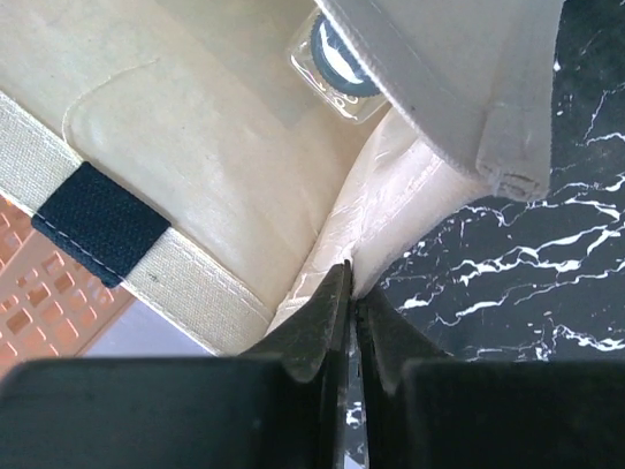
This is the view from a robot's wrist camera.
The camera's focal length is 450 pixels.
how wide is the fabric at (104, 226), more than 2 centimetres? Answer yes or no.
Yes.

